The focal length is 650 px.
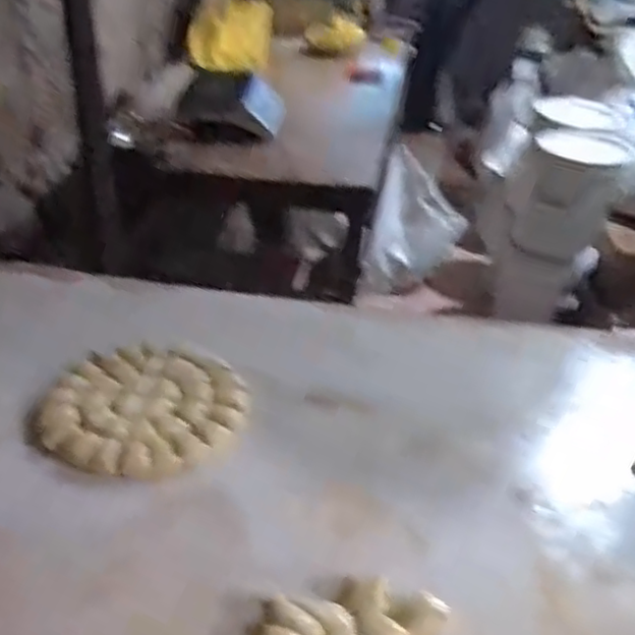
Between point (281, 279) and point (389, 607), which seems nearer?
point (389, 607)

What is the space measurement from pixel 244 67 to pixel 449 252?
1.087 m

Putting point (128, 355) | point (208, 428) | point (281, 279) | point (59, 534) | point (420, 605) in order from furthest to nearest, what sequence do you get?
point (281, 279) > point (128, 355) > point (208, 428) > point (59, 534) > point (420, 605)

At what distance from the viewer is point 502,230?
2.837 metres

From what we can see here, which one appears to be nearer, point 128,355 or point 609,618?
point 609,618

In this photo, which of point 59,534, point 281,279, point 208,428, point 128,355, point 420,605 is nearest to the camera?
point 420,605

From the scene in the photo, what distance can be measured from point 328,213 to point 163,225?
549 millimetres

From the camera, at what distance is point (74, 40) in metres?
1.728

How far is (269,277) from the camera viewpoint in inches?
93.15

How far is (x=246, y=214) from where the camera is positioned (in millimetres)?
2308

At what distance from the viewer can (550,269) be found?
8.785 feet

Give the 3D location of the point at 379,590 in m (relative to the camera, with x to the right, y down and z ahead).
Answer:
(0.064, 0.290, 0.658)

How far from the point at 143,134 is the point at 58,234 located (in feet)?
1.335

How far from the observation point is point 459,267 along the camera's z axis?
2.906m

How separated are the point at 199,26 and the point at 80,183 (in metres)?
0.982

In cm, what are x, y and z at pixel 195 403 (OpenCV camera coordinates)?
(-17.5, 12.3, 89.4)

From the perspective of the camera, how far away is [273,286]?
93.25 inches

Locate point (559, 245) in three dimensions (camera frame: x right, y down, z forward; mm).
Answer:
(855, -224, 2646)

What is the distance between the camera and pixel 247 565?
694mm

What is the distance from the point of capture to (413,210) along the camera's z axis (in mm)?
2842

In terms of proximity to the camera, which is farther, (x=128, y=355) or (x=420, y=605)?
(x=128, y=355)

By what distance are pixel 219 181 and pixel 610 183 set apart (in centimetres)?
133.0

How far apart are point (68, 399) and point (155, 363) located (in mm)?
173
